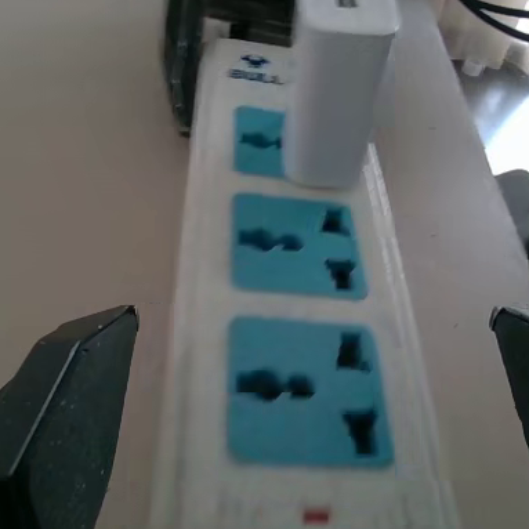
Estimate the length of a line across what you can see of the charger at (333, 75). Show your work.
Actual size: about 2.2 cm
Edges: (291, 72), (379, 80)
Size in the image = sqrt((379 - 291)^2 + (80 - 72)^2) = 88 px
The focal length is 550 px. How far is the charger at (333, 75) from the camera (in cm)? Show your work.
Distance = focal length * actual size / size in the image = 550 * 2.2 / 88 = 13.8 cm
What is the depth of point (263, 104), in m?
0.176
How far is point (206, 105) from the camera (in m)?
0.174
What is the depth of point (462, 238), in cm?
21.1
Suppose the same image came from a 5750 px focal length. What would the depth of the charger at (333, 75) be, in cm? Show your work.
Distance = focal length * actual size / size in the image = 5750 * 2.2 / 88 = 143.8 cm
